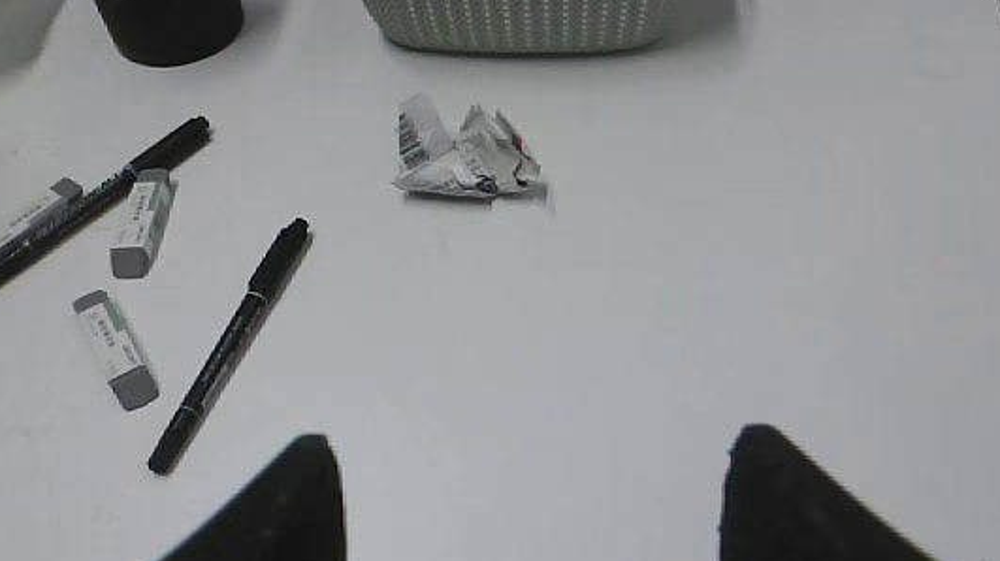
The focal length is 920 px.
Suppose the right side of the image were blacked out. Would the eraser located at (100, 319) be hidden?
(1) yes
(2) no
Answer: 2
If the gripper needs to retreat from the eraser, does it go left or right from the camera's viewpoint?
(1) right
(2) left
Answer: 1
